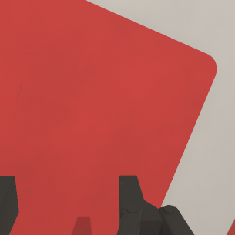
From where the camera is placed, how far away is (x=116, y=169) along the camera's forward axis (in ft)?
0.83

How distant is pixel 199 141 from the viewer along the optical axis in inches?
10.26

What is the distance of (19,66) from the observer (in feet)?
0.77

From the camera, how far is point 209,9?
0.25 meters

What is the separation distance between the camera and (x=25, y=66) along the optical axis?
236mm

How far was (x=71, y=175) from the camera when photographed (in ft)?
0.82

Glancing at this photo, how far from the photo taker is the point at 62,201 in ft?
0.83

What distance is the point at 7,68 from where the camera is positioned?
23.4cm

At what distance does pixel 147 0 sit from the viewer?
0.24m
